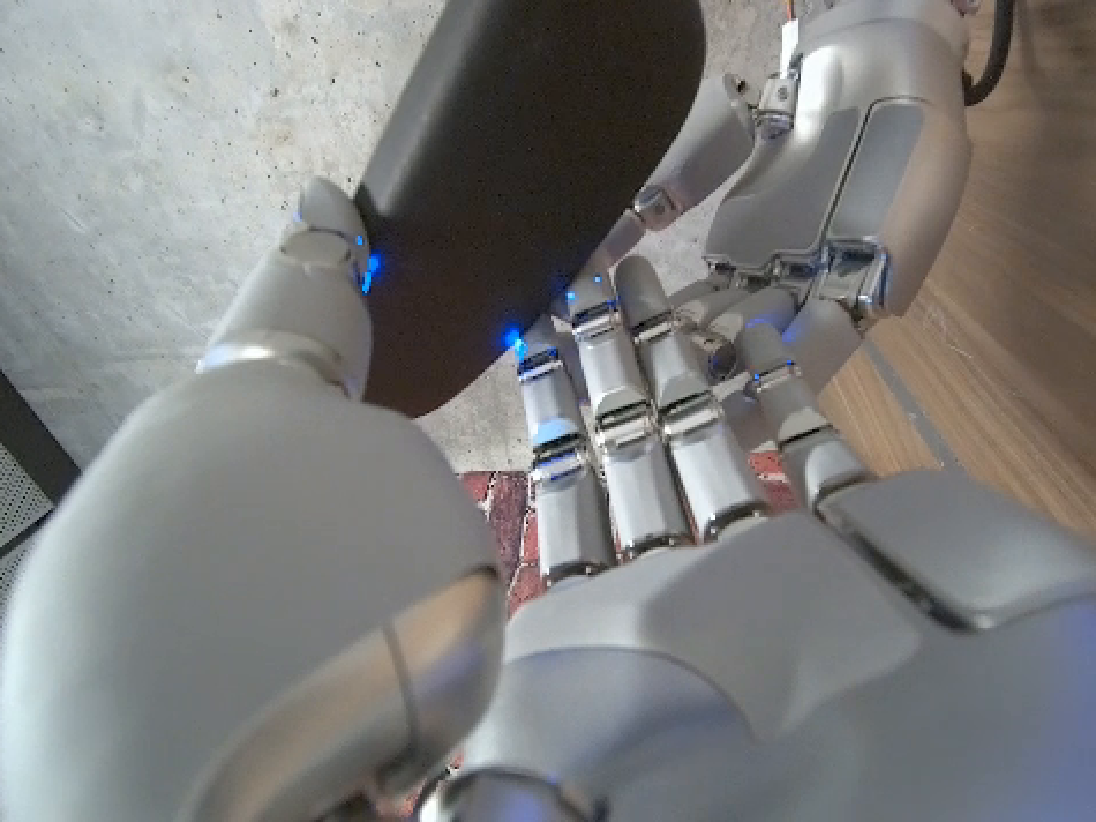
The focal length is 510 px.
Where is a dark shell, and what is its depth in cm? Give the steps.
Position in the image: (518, 153)
Edge pixels: (388, 125), (605, 233)
Apparent span = sqrt((605 - 388)**2 + (233 - 125)**2) = 242 px
Real span ~ 5.2 cm
Depth = focal length * real span / apparent span = 510 * 5.2 / 242 = 11.0 cm
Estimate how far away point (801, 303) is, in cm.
16.9
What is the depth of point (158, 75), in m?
0.92
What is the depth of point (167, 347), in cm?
133.8
